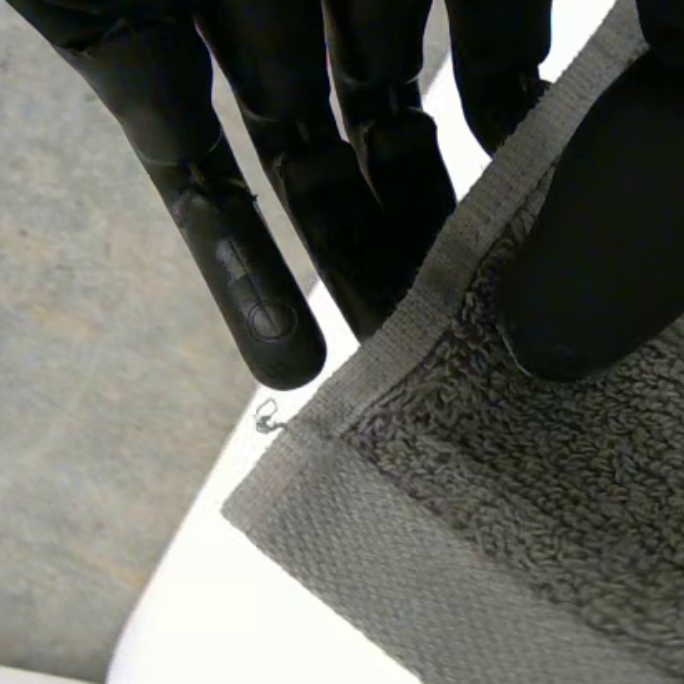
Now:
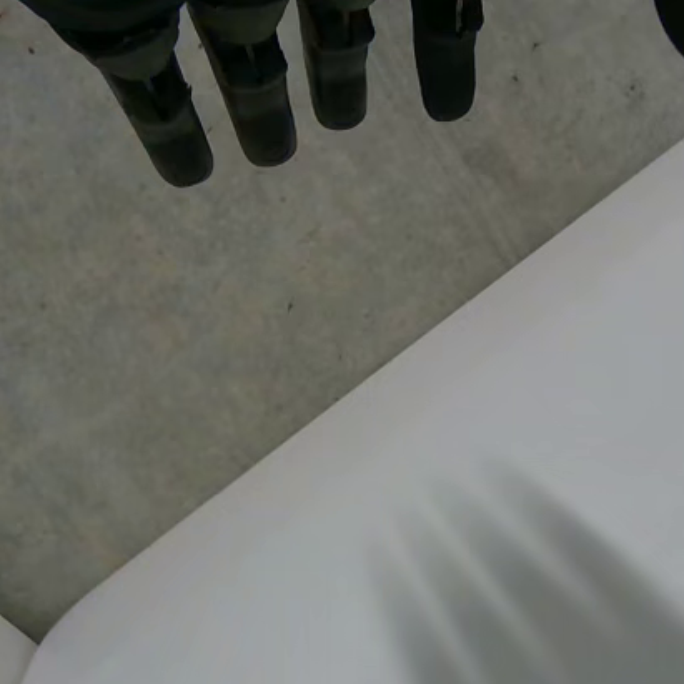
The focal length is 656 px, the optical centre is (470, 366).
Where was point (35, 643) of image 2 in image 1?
[100, 683]
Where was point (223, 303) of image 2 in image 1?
[124, 264]
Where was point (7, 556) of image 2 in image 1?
[25, 617]
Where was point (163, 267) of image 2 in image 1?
[36, 248]
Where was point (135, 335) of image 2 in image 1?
[43, 336]
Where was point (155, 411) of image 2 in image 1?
[107, 409]
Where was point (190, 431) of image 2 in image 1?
[155, 414]
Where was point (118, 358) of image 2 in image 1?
[37, 368]
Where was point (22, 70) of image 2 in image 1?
out of view
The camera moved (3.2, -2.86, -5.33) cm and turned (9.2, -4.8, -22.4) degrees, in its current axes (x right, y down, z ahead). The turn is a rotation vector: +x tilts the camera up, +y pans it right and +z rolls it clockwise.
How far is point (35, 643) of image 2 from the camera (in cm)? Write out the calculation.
Same point in image 1: (100, 683)
Lens distortion: small
Corrected for the turn = (100, 683) rotated by (-9.2, 4.8, 22.4) degrees = (31, 636)
Parallax in y = 636 - 643 = -7 px, too small to triangulate
Depth ~ 57.3 cm
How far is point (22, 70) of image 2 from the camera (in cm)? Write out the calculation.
Same point in image 1: out of view, so can't triangulate
Depth ~ 49.8 cm
